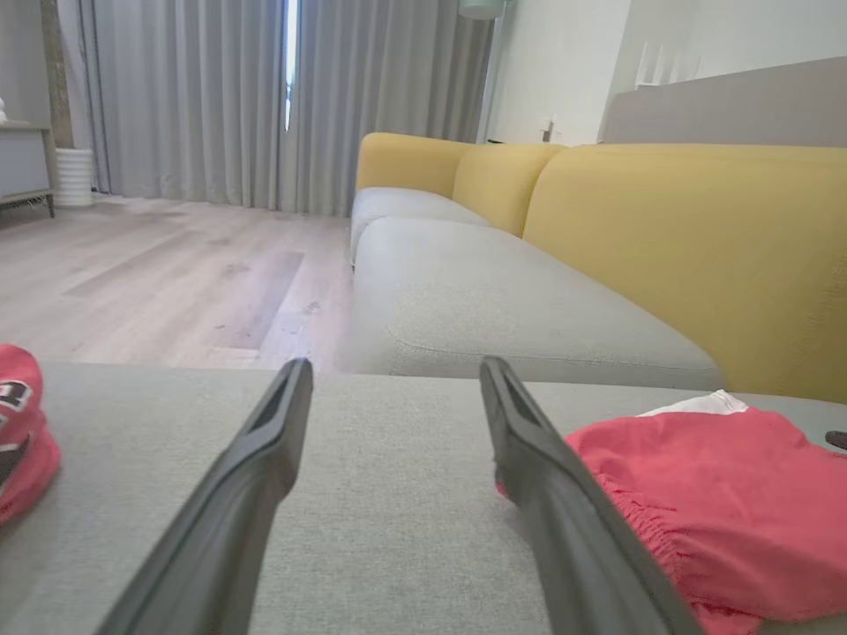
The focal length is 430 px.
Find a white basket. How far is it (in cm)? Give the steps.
Pixel: (74, 160)
Edges: (73, 149), (73, 205)
Size in pixels = 205 - 149 = 56 px
True size ≈ 33.6 cm
Distance from the camera = focal length · true size / size in pixels = 430 · 33.6 / 56 = 258.0 cm
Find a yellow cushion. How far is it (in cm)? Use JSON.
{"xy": [502, 166], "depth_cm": 189.6}
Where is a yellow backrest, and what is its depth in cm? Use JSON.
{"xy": [780, 248], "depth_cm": 63.5}
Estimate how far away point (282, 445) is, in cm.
7.8
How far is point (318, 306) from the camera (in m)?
1.651
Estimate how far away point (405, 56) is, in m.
3.177
